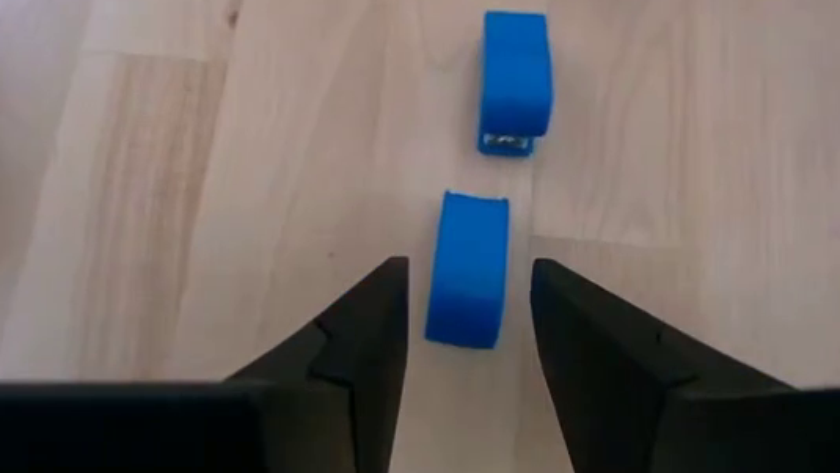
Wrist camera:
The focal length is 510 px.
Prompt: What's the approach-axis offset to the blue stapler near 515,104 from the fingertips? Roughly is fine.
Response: roughly 3 cm

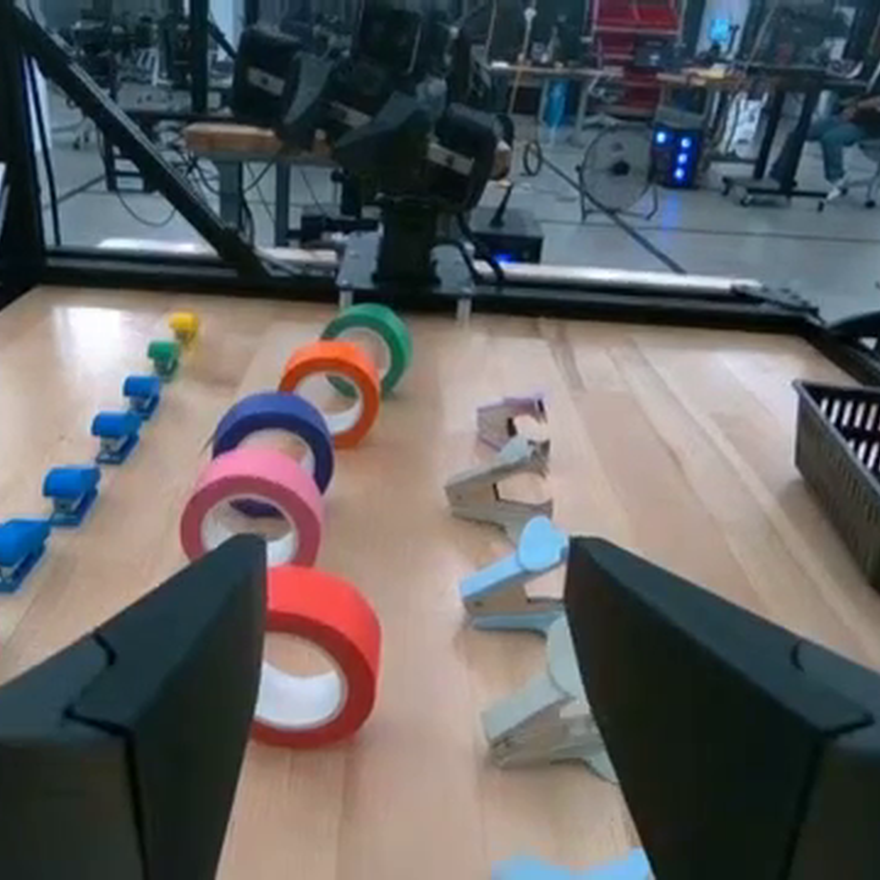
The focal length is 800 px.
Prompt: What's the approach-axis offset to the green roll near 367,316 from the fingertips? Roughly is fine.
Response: roughly 43 cm

